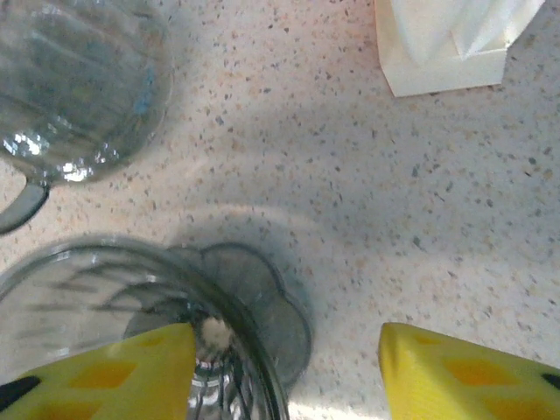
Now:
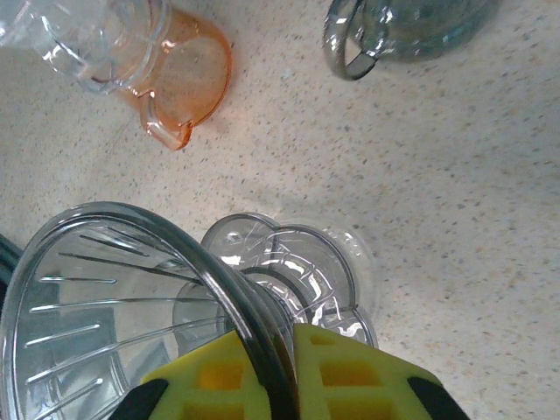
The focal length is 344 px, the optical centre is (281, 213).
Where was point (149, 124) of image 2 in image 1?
out of view
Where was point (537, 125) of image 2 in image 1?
[262, 225]
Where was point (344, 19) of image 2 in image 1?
out of view
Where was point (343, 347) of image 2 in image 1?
on the gripper
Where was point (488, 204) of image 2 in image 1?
hidden
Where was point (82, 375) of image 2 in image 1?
out of view
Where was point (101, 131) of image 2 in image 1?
out of view
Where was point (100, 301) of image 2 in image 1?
out of view
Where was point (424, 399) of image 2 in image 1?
on the gripper
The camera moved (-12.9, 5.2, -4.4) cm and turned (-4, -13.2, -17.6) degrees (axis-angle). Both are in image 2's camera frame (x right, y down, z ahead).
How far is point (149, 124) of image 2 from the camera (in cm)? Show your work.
In image 1: out of view, so can't triangulate
Estimated depth ~ 24.6 cm
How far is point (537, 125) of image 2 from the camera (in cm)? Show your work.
In image 1: (262, 225)
Lens distortion: small
Without the rotation = (262, 225) rotated by (4, 13.2, 17.6) degrees = (342, 207)
Shift in x = 342 - 537 = -195 px
Pixels from centre = 342 - 281 = 61 px
Depth = (focal length * move right - pixels from centre * move ahead) / shift = (344 * (-12.9) - 61 * (-4.4)) / (-195) = (-4437.6 - (-268.4)) / (-195) = -4169.2 / (-195) = 21.4 cm
